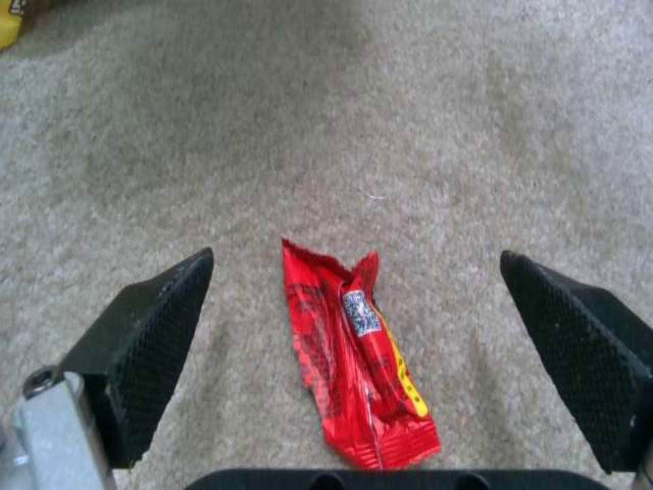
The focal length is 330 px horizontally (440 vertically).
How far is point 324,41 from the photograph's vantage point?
0.24m

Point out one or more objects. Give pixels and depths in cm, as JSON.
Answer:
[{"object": "red wrapper", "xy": [356, 353], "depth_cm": 13.2}]

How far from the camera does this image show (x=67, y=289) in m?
0.16

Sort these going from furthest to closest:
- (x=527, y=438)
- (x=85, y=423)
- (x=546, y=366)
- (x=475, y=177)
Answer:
1. (x=475, y=177)
2. (x=527, y=438)
3. (x=546, y=366)
4. (x=85, y=423)

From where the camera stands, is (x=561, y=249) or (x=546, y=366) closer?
(x=546, y=366)

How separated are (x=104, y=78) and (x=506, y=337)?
0.26m

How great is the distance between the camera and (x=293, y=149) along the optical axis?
198 mm

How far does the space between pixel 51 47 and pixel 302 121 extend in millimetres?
170

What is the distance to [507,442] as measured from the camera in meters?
0.14

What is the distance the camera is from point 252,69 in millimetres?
221

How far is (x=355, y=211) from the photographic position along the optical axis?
18.4 cm

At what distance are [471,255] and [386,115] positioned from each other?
0.09m

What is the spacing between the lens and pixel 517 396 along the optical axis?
15.2 cm

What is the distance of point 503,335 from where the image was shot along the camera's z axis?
0.16 metres

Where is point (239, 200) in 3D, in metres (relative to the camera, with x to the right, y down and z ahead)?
(-0.048, -0.018, 0.182)

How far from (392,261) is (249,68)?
13.7 cm

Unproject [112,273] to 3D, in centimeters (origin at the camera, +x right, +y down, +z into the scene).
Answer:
(-10.5, 1.0, 16.0)

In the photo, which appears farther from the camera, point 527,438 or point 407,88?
point 407,88
